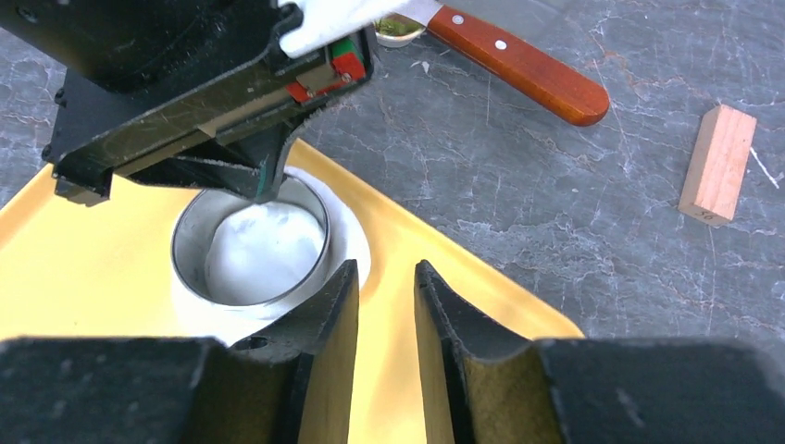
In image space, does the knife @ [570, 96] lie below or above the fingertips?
Above.
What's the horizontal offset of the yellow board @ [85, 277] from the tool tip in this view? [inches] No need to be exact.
Left: 6 in.
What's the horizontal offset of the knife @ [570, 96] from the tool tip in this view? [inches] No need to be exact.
Right: 4 in.
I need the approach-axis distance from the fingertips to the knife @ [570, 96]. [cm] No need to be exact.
Roughly 11 cm.
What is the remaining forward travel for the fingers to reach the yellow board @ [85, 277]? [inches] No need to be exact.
Roughly 1 in.
